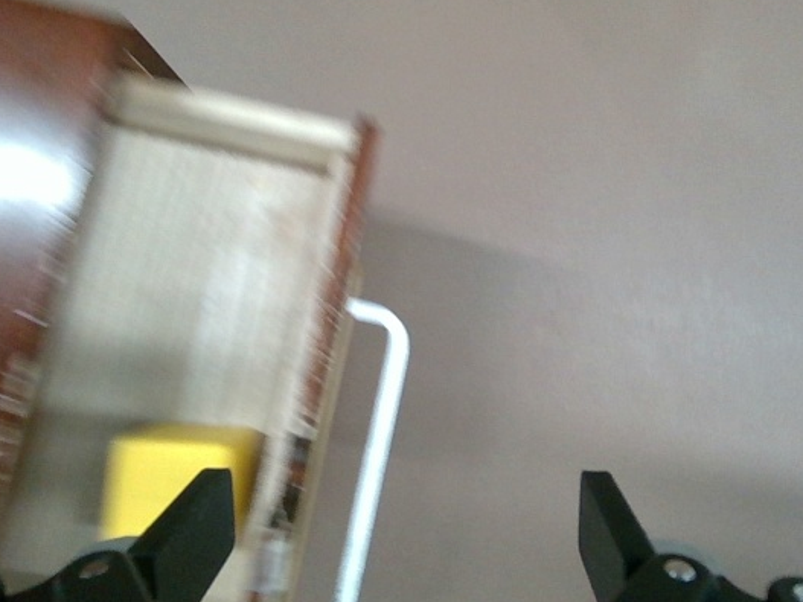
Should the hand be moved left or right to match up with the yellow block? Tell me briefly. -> Left for the yellow block.
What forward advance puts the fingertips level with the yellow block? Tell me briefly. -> 0.075 m or so.
